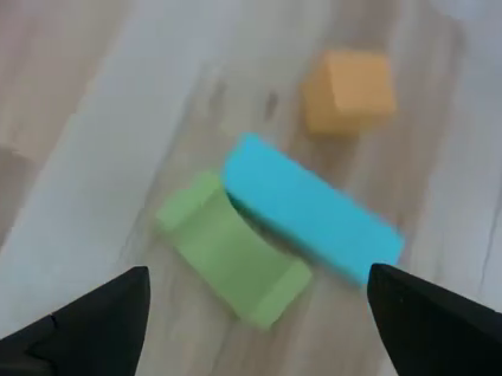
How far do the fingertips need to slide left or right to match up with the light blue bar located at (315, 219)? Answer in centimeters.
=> Right by 3.0 centimeters.
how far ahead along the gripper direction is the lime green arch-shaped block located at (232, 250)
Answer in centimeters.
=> 5.4 centimeters.
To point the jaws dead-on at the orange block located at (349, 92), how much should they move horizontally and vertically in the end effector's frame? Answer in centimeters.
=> Right by 4.5 centimeters and up by 4.9 centimeters.
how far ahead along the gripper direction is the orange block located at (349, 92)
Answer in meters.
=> 0.080 meters.
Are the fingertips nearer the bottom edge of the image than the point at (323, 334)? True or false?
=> False.
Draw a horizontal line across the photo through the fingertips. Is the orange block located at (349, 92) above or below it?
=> Above.
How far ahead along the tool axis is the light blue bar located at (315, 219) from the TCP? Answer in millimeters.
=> 63 millimeters.
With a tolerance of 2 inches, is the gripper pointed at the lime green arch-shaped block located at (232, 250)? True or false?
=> True.
